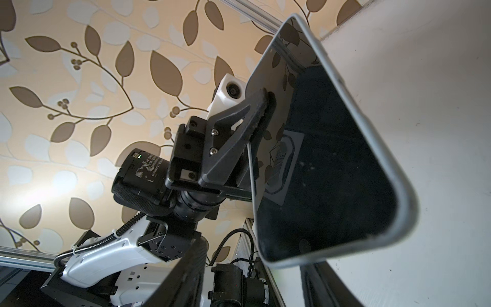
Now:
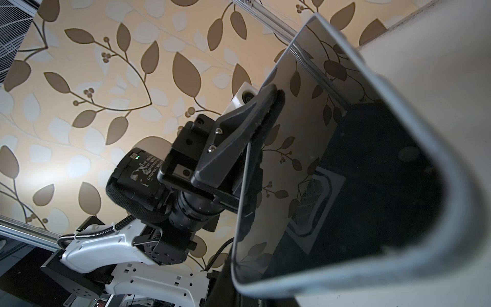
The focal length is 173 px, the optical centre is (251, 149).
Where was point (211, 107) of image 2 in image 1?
[196, 104]
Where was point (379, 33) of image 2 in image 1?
[355, 10]
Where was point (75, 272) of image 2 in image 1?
[78, 288]
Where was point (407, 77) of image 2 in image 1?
[384, 53]
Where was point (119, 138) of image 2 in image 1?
[103, 148]
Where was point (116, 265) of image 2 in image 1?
[119, 274]
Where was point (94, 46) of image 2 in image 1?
[62, 53]
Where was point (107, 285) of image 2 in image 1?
[112, 296]
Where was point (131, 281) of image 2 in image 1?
[136, 288]
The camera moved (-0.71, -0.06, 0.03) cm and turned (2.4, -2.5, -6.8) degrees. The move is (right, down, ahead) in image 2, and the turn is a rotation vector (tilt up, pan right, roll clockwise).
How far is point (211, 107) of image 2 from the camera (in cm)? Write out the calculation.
Same point in image 1: (196, 104)
Lens distortion: small
With the camera's turn undone = (196, 104) rotated by (-2.4, 2.5, 6.8) degrees = (210, 107)
Shift in x = 210 - 211 = -1 px, too small to triangulate
Depth by eye: about 66.5 cm
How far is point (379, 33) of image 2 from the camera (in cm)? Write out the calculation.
Same point in image 1: (355, 10)
Lens distortion: small, but non-square pixels can throw off triangulation
Depth by eye: about 49.9 cm
